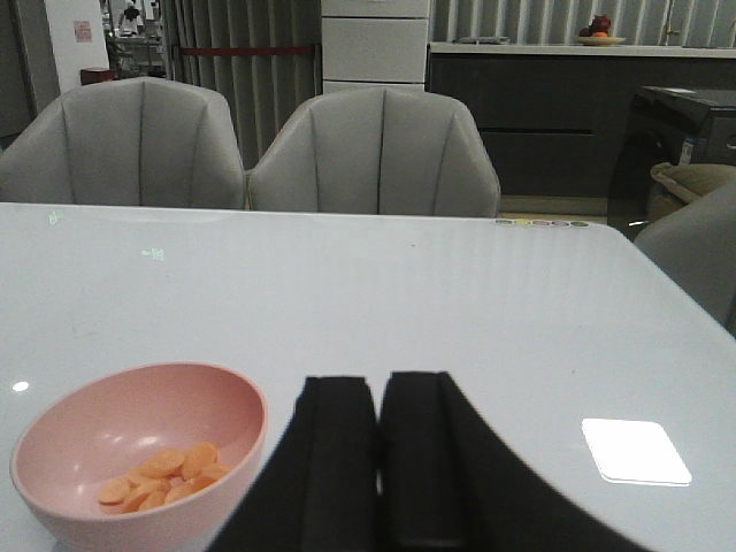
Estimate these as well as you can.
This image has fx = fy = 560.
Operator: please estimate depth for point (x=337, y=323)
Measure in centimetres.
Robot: 55.8 centimeters
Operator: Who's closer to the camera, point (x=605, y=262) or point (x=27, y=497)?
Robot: point (x=27, y=497)
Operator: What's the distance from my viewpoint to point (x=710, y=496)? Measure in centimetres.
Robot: 35.7 centimeters
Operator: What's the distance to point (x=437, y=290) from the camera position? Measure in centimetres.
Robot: 63.1 centimeters
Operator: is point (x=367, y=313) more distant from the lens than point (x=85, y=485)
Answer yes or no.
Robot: yes
